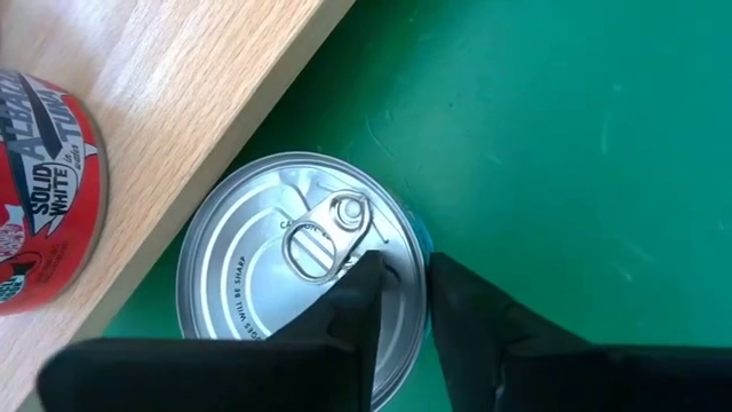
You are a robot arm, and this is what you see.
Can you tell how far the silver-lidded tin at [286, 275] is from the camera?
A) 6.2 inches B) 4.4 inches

B

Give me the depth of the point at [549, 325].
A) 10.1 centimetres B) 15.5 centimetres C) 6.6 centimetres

C

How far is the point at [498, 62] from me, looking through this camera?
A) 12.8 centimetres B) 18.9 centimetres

A

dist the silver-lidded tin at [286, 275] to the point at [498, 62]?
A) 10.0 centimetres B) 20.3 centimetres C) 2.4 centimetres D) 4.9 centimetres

A

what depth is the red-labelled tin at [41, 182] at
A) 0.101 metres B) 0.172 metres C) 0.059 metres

A

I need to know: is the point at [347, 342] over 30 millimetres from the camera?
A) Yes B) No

A

